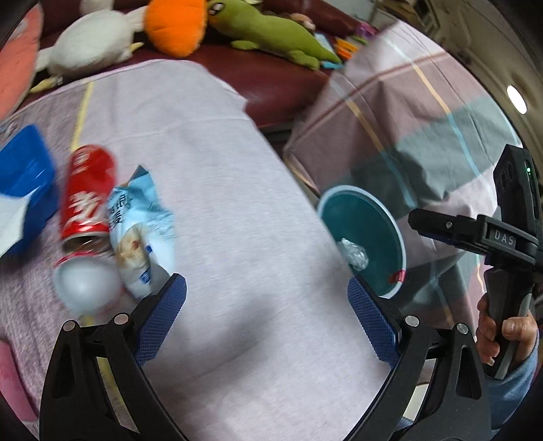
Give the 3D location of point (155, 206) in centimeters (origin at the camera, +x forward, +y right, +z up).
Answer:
(14.9, -8.8, 1.2)

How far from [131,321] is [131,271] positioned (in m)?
0.066

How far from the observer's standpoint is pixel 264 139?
0.279 metres

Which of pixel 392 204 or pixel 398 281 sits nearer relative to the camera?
pixel 398 281

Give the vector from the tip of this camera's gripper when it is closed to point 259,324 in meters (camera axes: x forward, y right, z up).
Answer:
(0.035, -0.005, -0.056)

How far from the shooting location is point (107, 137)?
194 mm

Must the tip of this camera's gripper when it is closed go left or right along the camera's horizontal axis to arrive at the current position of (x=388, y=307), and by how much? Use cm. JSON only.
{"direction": "right", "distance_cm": 5.5}

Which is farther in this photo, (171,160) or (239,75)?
(239,75)

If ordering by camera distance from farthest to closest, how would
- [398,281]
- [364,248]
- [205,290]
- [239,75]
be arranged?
1. [239,75]
2. [364,248]
3. [398,281]
4. [205,290]

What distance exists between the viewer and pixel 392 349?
5.9 centimetres

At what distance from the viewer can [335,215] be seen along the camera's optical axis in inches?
17.80

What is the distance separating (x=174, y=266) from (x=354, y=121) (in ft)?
1.421

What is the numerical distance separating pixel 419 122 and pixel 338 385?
18.77 inches

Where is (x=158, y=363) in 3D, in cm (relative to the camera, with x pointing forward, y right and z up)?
(12.1, -8.6, -11.3)

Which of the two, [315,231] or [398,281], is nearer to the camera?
[315,231]

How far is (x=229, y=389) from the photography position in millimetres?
129

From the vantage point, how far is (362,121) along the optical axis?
0.379 metres

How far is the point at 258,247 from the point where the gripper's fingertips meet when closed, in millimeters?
72

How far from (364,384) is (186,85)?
507mm

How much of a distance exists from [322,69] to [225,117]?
83.1 cm

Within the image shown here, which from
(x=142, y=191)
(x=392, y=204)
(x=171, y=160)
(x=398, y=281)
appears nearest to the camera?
(x=142, y=191)

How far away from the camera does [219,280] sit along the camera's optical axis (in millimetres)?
174

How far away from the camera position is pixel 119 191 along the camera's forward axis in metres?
0.132

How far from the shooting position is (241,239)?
0.654ft

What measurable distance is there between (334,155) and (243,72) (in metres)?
0.394

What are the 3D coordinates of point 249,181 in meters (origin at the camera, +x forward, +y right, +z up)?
(0.234, -0.019, 0.044)

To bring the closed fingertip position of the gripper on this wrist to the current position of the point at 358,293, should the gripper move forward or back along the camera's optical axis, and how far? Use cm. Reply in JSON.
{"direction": "back", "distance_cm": 3.3}
